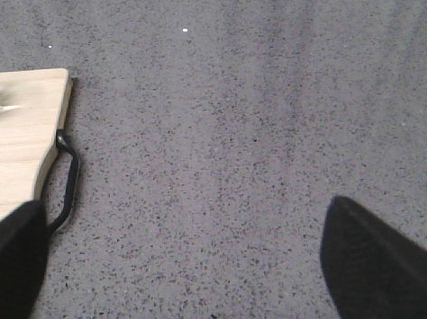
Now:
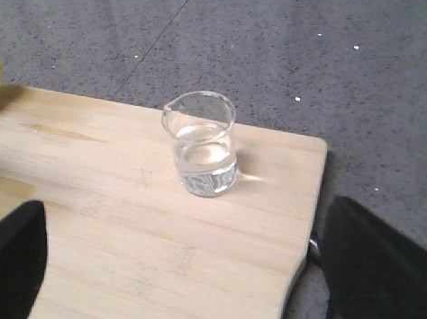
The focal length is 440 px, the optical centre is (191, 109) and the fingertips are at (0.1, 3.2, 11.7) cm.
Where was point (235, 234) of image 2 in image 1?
out of view
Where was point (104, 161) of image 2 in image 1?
out of view
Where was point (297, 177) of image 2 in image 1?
[46, 98]
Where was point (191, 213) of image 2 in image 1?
out of view
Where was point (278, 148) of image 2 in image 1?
[30, 82]
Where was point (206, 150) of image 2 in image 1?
out of view
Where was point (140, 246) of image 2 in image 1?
out of view
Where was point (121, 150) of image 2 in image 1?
out of view
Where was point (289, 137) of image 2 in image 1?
[39, 72]
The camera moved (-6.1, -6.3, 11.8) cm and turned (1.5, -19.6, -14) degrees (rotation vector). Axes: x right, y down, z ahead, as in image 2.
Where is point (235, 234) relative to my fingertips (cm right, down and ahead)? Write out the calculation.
Same point in image 1: out of view, so can't triangulate
Depth ~ 28.6 cm
Right of the camera = (x - centre x) * depth / focal length = (235 - 191) * 28.6 / 440 = 2.9 cm
Down from the camera = (y - centre y) * depth / focal length = (234 - 109) * 28.6 / 440 = 8.1 cm
From the fingertips = (right, down, depth) - fingertips = (2.9, 8.1, 28.6) - (0.1, 3.2, 11.7) = (2.8, 4.9, 16.9) cm
If I closed now, would that point be between the fingertips? no
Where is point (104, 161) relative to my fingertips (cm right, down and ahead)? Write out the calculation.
Same point in image 1: out of view, so can't triangulate
Depth ~ 35.0 cm
Right of the camera = (x - centre x) * depth / focal length = (104 - 191) * 35.0 / 440 = -6.9 cm
Down from the camera = (y - centre y) * depth / focal length = (161 - 109) * 35.0 / 440 = 4.1 cm
From the fingertips = (right, down, depth) - fingertips = (-6.9, 4.1, 35.0) - (0.1, 3.2, 11.7) = (-7.0, 0.9, 23.3) cm
If I closed now, would that point be between the fingertips? no
